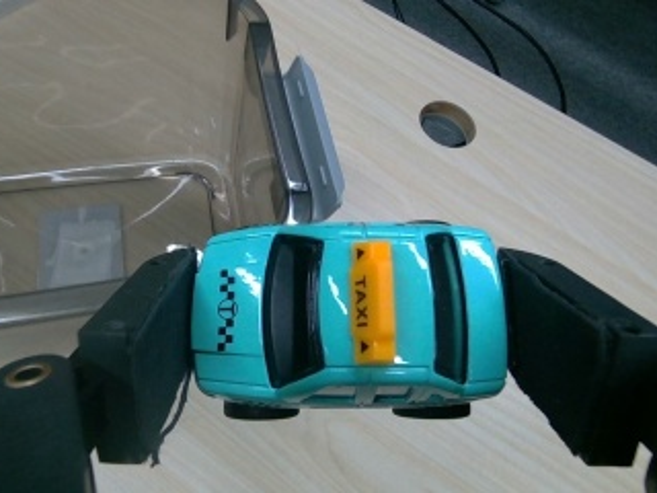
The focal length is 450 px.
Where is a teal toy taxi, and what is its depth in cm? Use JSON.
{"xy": [350, 313], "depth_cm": 7.5}
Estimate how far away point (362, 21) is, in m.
0.419
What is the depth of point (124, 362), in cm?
6.3
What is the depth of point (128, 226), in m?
0.296
